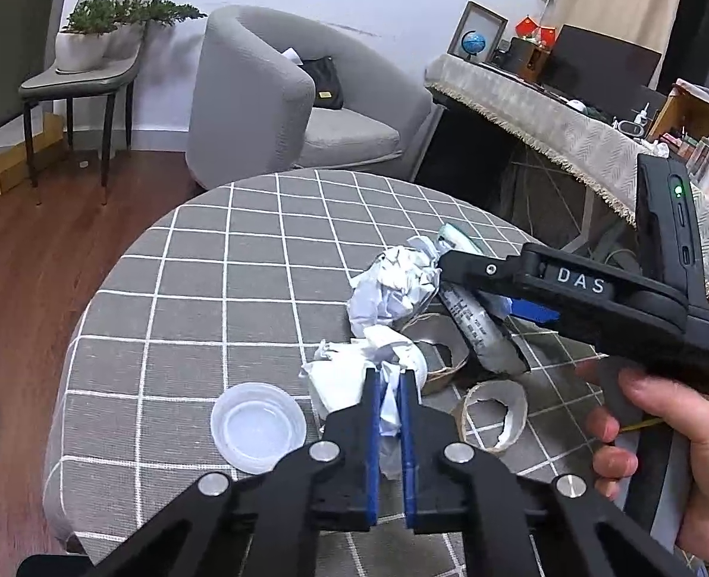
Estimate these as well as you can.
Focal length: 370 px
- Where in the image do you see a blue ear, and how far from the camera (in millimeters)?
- no blue ear in view
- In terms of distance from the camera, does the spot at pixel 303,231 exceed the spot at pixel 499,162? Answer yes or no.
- no
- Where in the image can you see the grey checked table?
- 202,274
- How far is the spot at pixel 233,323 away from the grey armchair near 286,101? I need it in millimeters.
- around 683 mm
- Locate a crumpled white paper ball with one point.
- 354,377
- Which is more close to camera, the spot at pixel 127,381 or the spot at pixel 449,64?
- the spot at pixel 127,381
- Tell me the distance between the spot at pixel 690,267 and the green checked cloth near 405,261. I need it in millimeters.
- not visible
